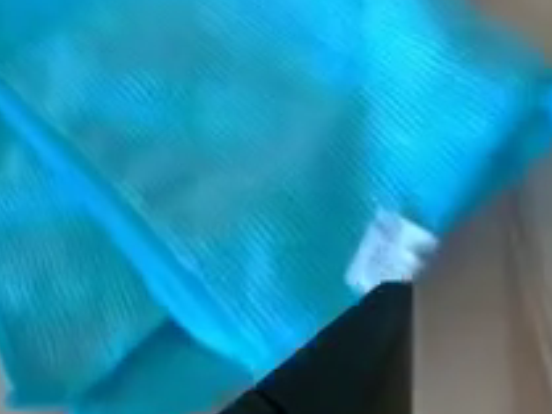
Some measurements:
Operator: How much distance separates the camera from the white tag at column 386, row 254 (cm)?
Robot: The white tag at column 386, row 254 sits about 20.2 centimetres away.
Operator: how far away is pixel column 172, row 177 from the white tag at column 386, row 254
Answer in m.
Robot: Around 0.063 metres.
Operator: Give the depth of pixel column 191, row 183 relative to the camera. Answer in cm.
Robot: Close to 22.9 centimetres.
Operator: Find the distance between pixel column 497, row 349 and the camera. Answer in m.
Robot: It's 0.210 metres away.
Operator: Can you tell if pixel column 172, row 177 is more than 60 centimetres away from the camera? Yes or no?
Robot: no
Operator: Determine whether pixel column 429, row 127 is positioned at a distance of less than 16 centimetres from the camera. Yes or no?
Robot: no
